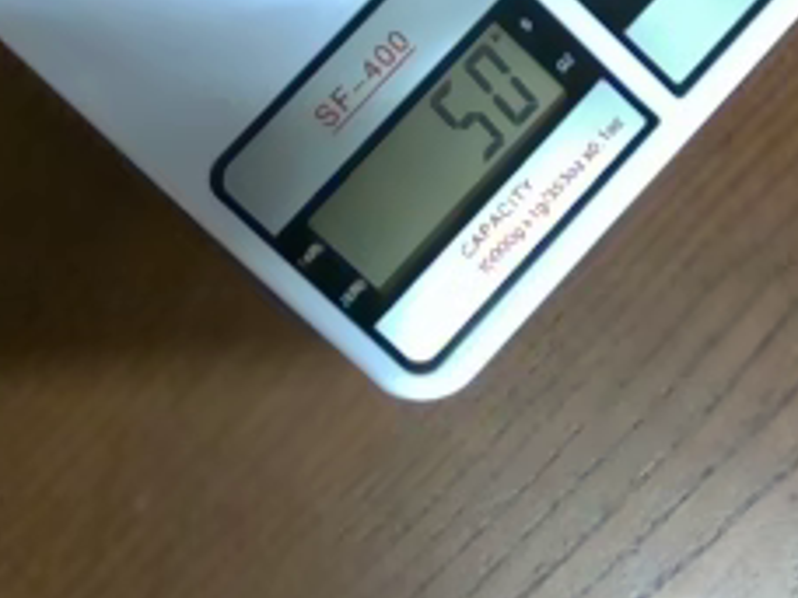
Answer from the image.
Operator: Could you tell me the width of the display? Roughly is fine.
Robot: 0.02 m
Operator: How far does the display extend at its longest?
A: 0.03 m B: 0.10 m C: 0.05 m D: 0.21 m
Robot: C
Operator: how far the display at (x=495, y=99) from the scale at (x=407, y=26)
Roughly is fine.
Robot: 0.02 m
